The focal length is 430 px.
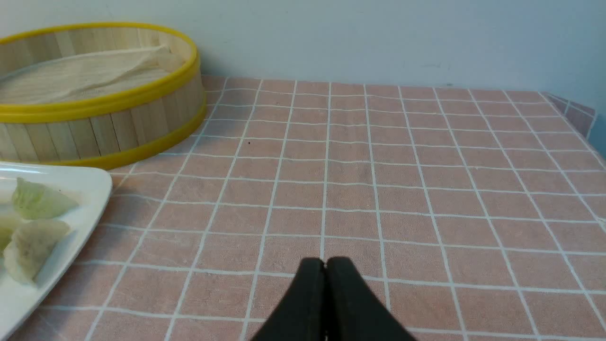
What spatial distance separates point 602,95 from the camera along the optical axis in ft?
1.862

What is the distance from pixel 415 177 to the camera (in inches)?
15.52

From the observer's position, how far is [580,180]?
400mm

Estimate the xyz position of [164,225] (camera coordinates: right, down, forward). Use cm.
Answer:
(-10.6, 3.9, 32.9)

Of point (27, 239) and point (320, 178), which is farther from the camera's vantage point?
point (320, 178)

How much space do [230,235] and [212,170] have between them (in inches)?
3.49

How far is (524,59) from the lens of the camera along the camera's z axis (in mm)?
547

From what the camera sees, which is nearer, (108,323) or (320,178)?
(108,323)

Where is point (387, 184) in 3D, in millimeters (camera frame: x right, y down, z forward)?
(76, 9, 384)

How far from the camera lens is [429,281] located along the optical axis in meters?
0.295

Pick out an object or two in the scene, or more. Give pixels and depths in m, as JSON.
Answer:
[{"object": "plate", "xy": [90, 189], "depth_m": 0.339}]

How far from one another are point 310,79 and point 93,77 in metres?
0.264

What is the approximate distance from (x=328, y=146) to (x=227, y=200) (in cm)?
12.9

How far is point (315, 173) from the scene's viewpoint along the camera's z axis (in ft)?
1.295

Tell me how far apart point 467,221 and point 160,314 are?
239mm

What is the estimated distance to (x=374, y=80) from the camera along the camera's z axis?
1.882 ft

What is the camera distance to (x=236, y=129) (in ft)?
1.494

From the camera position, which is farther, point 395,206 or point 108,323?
point 395,206
